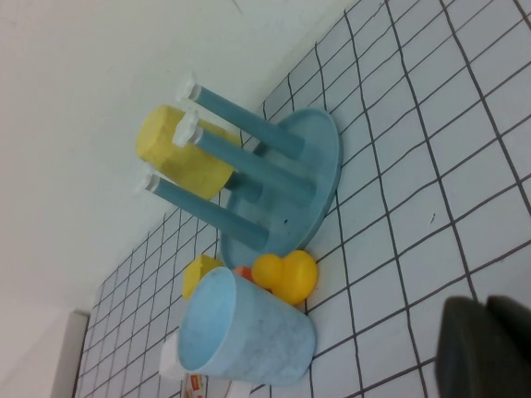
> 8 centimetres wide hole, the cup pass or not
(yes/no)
Yes
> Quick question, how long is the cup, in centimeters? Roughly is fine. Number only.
9
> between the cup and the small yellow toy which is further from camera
small yellow toy
